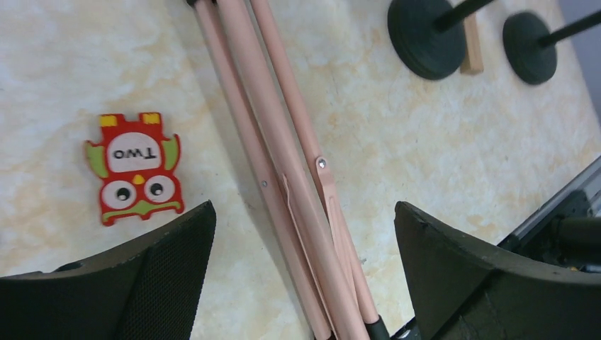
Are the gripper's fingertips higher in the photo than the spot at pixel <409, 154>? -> No.
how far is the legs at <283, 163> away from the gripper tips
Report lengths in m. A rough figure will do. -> Around 0.06 metres.
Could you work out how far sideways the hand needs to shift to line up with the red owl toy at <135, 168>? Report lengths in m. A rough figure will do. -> Left 0.11 metres.
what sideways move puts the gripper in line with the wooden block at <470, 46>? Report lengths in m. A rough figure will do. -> Right 0.20 metres.
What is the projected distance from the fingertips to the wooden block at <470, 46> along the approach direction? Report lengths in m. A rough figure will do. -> Around 0.28 metres.
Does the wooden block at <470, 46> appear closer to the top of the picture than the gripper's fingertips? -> Yes.
